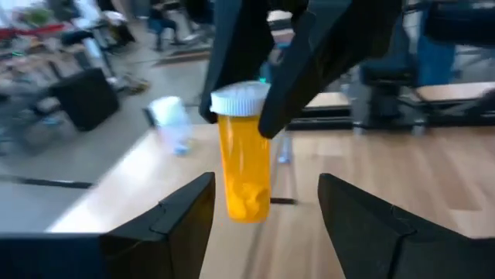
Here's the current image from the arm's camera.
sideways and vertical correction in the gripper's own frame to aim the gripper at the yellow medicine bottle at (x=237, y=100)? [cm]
You'd move 1.5cm to the left and 3.6cm up.
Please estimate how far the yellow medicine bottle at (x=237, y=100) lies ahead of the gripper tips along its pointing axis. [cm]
About 0.8cm, forward only.
